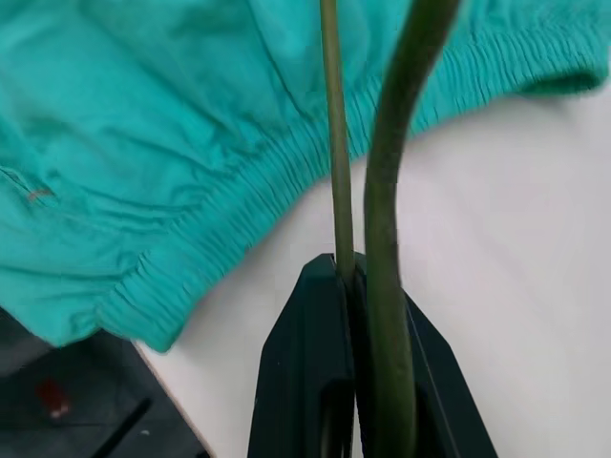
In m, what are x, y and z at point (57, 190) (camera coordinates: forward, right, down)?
(0.131, -0.085, -0.014)

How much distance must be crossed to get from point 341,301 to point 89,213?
0.337 ft

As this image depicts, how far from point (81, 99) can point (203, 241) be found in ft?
0.206

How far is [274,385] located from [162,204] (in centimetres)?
8.8

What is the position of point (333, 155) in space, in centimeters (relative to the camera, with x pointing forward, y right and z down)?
(8.4, 0.7, -1.6)

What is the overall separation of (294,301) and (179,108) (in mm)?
87

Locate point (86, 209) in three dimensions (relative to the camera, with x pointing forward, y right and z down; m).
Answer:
(0.130, -0.075, -0.007)

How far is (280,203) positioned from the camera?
0.135m

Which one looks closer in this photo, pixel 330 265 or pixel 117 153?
pixel 330 265

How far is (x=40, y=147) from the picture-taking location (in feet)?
0.428

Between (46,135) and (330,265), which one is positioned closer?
(330,265)

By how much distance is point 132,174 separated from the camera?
0.127m

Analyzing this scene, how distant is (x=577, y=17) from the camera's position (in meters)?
0.141

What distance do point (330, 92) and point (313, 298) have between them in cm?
4.5

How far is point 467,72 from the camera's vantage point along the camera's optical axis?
138 mm

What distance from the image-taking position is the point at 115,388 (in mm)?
846

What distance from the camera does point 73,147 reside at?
0.421 feet

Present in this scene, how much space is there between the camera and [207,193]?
5.20 inches

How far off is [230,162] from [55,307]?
0.081m

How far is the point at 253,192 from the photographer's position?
0.429ft
